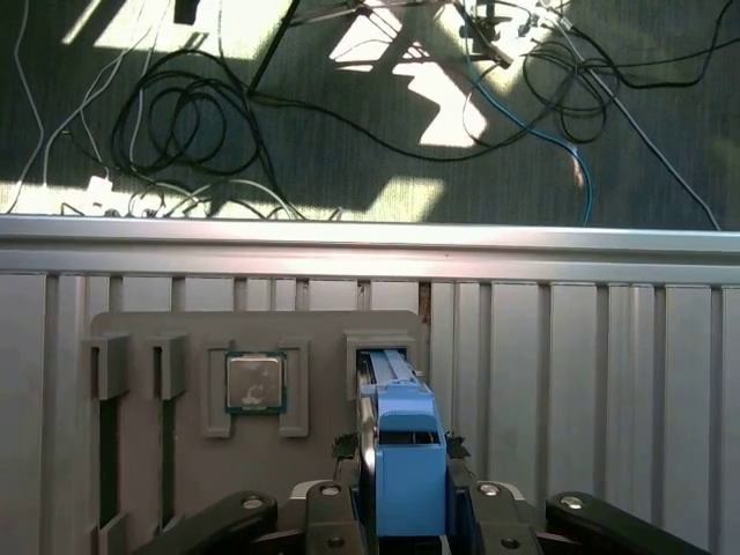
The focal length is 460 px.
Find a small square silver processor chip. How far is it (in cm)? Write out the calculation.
Location: (256, 385)
Endpoints: (256, 353), (256, 413)
Size in pixels = 413 - 353 = 60 px
Actual size ≈ 3.6 cm
Distance = focal length · actual size / size in pixels = 460 · 3.6 / 60 = 27.6 cm
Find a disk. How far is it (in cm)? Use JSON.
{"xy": [407, 487], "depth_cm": 12.9}
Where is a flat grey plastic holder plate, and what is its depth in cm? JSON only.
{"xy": [313, 335], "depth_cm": 28.3}
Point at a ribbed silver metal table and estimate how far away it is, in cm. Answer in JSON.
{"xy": [578, 383], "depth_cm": 30.0}
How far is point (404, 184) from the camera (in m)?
1.131
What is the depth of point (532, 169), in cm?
114.1
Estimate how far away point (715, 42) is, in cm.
114.8
